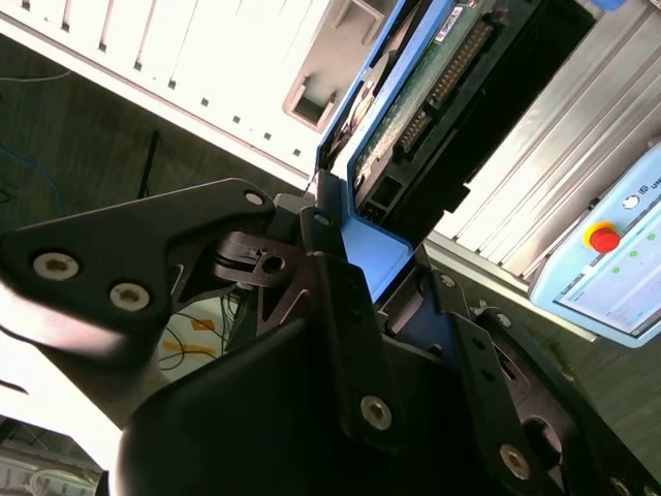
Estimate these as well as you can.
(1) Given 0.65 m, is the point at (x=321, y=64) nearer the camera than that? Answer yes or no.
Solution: yes
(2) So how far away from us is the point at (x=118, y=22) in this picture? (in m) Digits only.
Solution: 0.427
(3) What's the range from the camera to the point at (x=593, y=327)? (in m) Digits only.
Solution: 0.577
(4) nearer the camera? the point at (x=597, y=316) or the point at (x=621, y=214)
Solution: point at (x=621, y=214)
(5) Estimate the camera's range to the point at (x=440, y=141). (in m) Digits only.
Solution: 0.117
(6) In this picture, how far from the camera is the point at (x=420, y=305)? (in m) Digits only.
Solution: 0.123
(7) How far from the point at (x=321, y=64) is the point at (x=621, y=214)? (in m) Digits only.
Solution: 0.385
